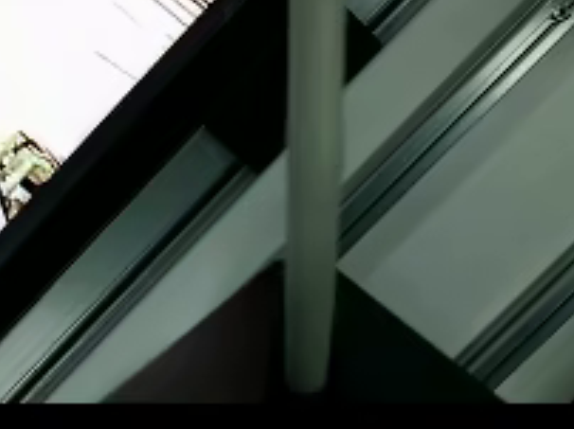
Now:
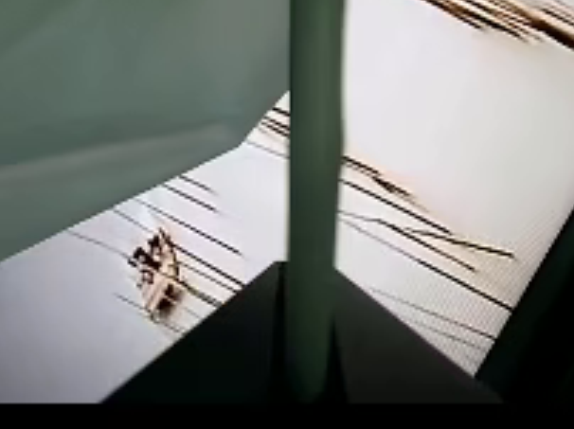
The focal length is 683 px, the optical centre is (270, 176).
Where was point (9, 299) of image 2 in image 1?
out of view
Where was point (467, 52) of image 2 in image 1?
out of view
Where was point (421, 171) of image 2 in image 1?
out of view
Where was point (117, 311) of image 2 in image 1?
out of view
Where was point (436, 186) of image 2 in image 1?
out of view
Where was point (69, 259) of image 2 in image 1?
out of view
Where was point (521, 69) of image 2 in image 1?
out of view
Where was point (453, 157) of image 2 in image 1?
out of view
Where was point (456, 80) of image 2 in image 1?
out of view
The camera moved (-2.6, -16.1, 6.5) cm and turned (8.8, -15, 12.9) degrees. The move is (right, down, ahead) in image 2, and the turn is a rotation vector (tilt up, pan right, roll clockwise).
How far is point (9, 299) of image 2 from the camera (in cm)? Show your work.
In image 1: out of view, so can't triangulate
Depth by eye ≈ 32.3 cm
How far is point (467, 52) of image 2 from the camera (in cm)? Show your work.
In image 1: out of view, so can't triangulate
Depth by eye ≈ 28.7 cm
